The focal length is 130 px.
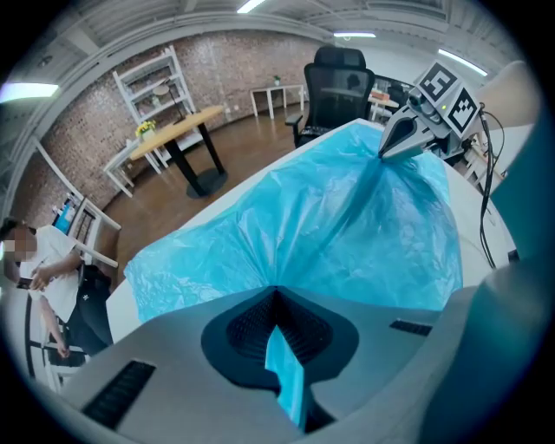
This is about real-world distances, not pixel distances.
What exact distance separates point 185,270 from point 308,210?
6.30 inches

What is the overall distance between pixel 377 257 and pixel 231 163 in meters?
1.891

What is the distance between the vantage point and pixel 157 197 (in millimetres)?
1526

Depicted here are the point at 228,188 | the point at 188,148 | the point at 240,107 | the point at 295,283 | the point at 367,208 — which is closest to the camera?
the point at 295,283

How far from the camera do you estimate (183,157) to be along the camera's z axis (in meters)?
0.976

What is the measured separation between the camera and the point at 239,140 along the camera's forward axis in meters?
2.126

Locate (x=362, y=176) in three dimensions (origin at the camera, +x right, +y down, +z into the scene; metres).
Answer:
(0.133, -0.064, 0.170)

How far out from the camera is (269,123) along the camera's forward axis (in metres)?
2.491

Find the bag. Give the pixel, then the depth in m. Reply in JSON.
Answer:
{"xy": [329, 233], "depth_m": 0.141}

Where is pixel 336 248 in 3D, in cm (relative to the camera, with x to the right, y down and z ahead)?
(6.9, 3.3, 13.6)

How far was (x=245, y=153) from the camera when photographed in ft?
5.890

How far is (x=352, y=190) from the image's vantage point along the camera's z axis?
15.9cm

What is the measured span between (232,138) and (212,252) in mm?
2737

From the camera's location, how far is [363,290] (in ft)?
0.375

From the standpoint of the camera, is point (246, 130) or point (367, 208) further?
point (246, 130)

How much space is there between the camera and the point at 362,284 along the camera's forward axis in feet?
0.385

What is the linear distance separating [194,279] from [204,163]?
7.165ft

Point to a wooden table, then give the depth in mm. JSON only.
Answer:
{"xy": [173, 130], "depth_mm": 747}

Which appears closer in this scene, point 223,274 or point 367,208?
point 223,274
